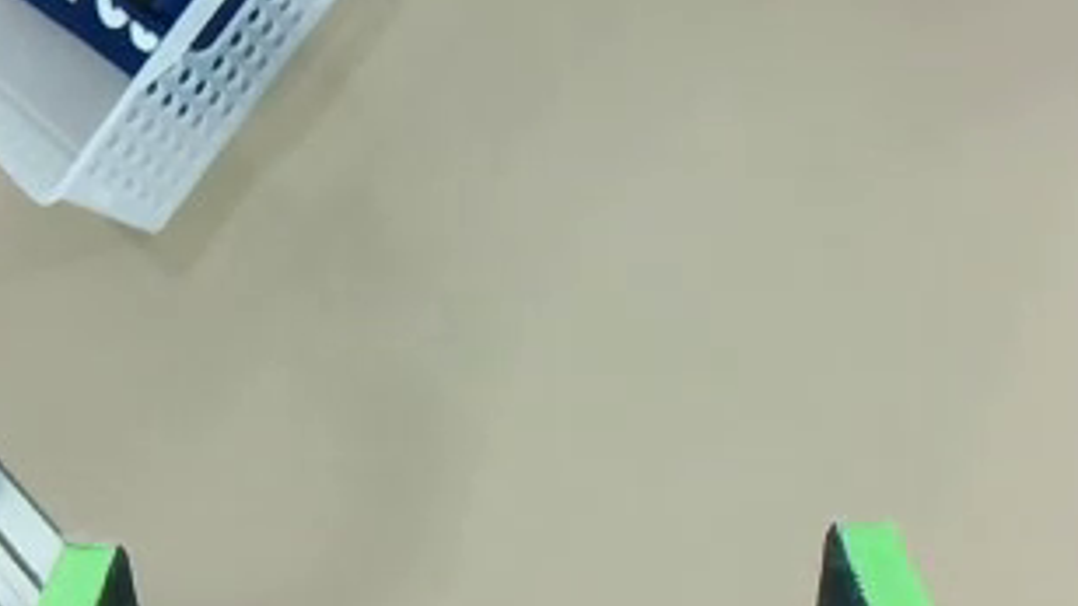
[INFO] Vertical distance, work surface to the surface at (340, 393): 0.0cm
